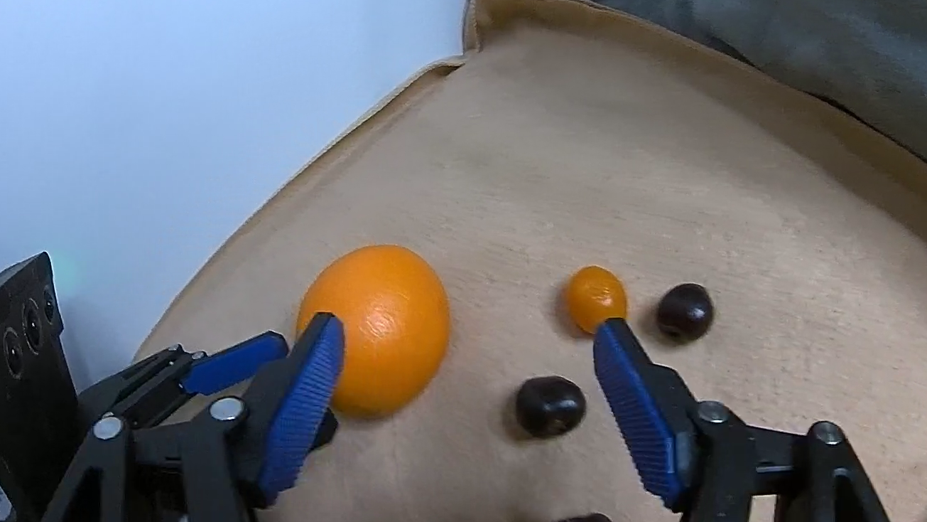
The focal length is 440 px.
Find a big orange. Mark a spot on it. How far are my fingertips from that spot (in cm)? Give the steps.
Where the fingertips would meet: pixel (468, 330), depth ~ 12.9 cm
Big orange: pixel (388, 301), depth ~ 16.1 cm
Forward = object depth - fingertip depth = 16.1 - 12.9 = 3.2 cm
Right of the fingertips ~ -3.0 cm
Down from the fingertips ~ -0.2 cm
Straight-line distance = sqrt(forward**2 + right**2 + down**2) = sqrt(3.2**2 + (-3.0)**2 + (-0.2)**2) = 4.4 cm
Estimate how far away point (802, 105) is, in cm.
17.0
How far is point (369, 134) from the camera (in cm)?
29.4
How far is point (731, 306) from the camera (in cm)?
15.3
